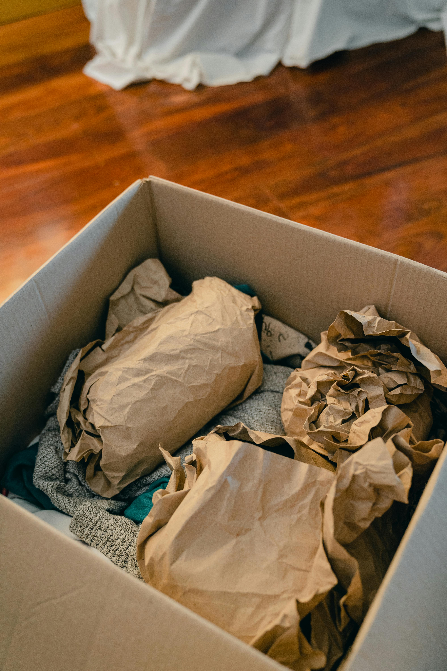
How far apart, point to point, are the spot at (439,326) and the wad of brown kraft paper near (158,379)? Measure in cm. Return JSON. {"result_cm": 30.5}
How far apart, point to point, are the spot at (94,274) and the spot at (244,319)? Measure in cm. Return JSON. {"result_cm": 19.3}
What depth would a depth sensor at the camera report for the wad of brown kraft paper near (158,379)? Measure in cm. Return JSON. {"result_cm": 78.8}
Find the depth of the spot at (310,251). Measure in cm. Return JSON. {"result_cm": 85.4}
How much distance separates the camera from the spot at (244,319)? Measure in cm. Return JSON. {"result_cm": 85.0}
